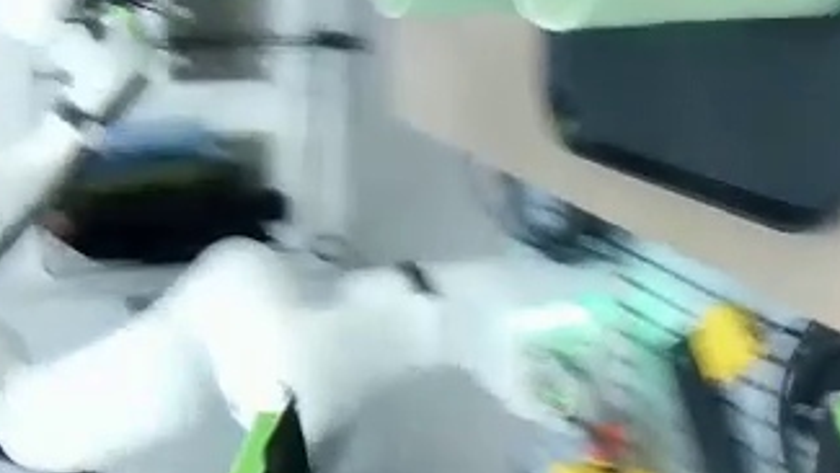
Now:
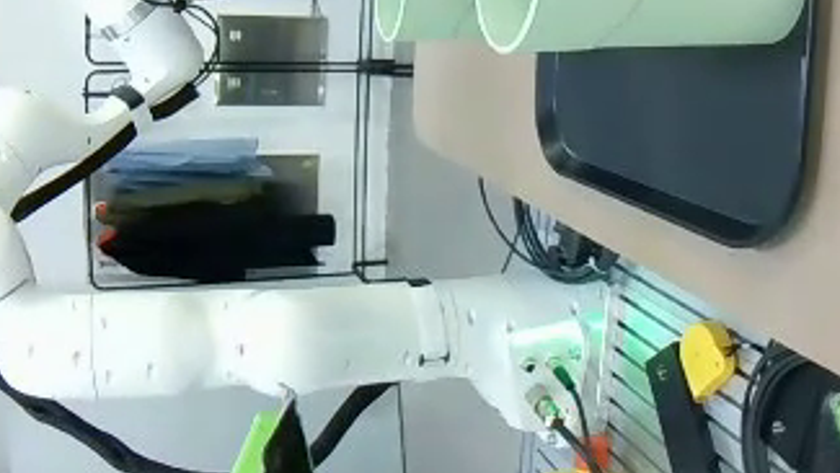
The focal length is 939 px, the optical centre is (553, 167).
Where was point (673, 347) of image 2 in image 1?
[694, 332]
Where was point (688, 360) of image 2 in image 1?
[710, 345]
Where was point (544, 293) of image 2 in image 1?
[543, 276]
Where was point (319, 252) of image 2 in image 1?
[276, 233]
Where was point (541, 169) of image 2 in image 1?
[551, 148]
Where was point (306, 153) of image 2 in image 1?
[255, 132]
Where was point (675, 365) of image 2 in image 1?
[695, 351]
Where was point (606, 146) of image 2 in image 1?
[631, 125]
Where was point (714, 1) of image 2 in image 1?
out of view
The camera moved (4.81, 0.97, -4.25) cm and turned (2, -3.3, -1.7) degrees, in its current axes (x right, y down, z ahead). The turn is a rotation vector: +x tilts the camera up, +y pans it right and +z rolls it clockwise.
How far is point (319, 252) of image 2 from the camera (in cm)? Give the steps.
In image 1: (276, 233)
Lens distortion: too large to triangulate
Depth by eye ≈ 415.3 cm
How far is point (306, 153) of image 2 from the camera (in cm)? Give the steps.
In image 1: (255, 132)
Lens distortion: too large to triangulate
Depth by eye ≈ 412.6 cm
